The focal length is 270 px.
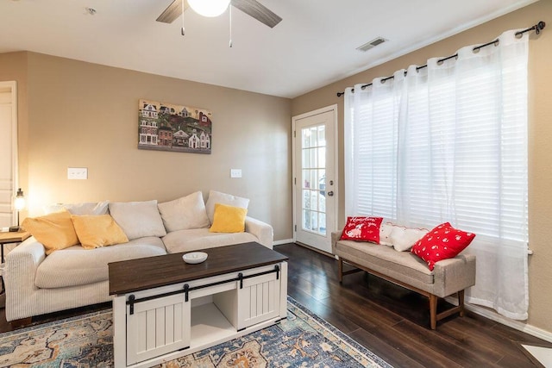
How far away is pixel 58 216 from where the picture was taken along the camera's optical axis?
8.46ft

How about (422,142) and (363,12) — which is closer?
(363,12)

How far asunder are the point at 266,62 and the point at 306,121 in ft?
4.57

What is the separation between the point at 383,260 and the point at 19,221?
12.6 feet

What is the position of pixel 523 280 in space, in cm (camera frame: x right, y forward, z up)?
(190, 205, -74)

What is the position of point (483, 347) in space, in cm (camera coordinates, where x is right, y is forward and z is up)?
(146, 189, -115)

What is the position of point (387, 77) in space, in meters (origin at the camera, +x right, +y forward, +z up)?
(1.27, 3.05, 1.20)

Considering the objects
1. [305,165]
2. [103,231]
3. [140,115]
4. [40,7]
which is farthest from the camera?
[305,165]

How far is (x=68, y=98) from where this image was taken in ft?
10.1

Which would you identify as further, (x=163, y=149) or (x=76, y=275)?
(x=163, y=149)

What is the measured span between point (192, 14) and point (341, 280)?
2961 mm

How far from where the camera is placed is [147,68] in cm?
334

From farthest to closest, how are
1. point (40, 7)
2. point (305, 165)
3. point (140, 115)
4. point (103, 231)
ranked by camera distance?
1. point (305, 165)
2. point (140, 115)
3. point (103, 231)
4. point (40, 7)

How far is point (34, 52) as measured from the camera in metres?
2.89

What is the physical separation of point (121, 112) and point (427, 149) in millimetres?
3528

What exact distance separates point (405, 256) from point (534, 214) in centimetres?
98

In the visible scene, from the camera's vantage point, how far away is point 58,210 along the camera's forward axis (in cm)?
277

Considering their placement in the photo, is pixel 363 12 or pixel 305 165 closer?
pixel 363 12

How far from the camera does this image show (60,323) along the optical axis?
2.14 m

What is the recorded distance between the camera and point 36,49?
9.32 ft

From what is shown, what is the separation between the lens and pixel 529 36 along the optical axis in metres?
2.05

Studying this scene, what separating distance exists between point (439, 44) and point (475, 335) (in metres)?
2.58

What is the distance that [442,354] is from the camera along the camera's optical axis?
1.81m
